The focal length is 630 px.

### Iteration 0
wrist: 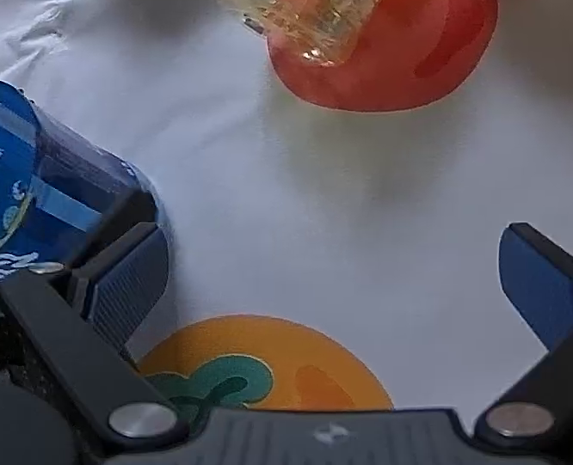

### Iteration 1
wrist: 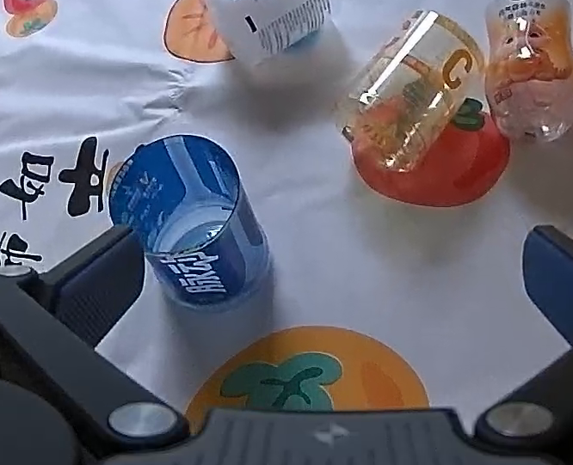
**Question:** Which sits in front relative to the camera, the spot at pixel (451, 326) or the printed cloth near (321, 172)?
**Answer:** the spot at pixel (451, 326)

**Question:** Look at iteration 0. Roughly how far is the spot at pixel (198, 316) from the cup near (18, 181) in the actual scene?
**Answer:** approximately 8.8 centimeters

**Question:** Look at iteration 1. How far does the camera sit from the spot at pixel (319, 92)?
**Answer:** approximately 41.7 centimeters

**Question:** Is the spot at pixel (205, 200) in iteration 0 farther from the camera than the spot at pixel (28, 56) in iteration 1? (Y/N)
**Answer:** N

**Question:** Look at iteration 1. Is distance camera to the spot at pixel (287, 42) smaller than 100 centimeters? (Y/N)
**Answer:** Y

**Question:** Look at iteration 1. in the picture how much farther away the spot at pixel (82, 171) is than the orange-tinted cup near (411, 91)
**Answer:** approximately 7.8 centimeters

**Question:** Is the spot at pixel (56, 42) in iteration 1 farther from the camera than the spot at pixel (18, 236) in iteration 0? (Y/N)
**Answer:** Y

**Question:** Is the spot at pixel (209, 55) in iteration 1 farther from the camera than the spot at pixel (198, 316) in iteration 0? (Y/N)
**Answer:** Y

